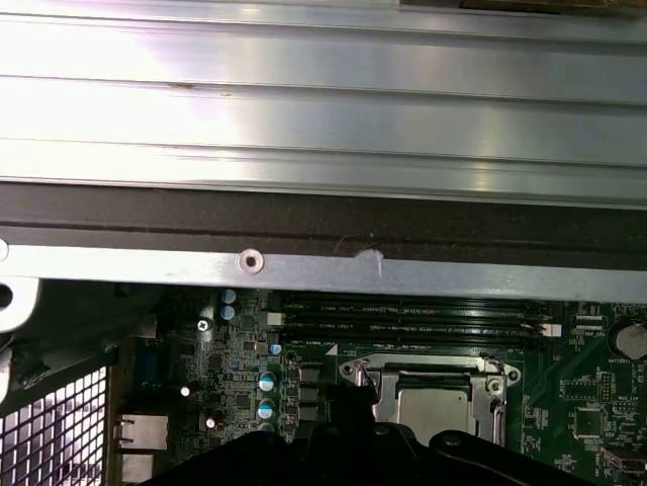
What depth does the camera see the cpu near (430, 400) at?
21.7 cm
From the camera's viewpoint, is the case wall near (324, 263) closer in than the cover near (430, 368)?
Yes
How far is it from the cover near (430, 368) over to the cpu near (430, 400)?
1.7 cm
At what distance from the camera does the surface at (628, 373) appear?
22.7 cm
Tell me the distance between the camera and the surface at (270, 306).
21.0 cm
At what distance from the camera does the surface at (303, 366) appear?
22.2 cm
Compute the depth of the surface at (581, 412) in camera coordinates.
22.6 cm
